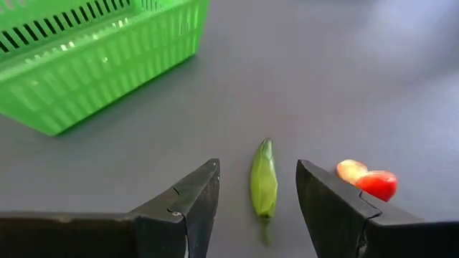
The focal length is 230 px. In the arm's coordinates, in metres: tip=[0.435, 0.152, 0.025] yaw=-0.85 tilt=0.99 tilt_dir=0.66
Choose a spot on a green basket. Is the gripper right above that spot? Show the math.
Green basket: pixel (87, 49)
Where the gripper would land: (244, 196)
Gap right in the picture ~ -0.084 m
Gap up in the picture ~ 0.051 m
Picture right, in the arm's axes = (cos(yaw), sin(yaw)) = (cos(-0.85), sin(-0.85)) = (0.660, -0.751)
Picture up, in the arm's axes = (-sin(yaw), cos(yaw)) = (0.751, 0.660)
Move = gap right * picture right + gap up * picture up = -0.084 * (0.660, -0.751) + 0.051 * (0.751, 0.660) = (-0.017, 0.097) m
Target = tip + move = (0.435, 0.152) + (-0.017, 0.097) = (0.418, 0.249) m
Length of the move = sqrt((-0.017)**2 + 0.097**2) = 0.098 m
Lined up (within 0.02 m)? 0.098 >= 0.02, so no
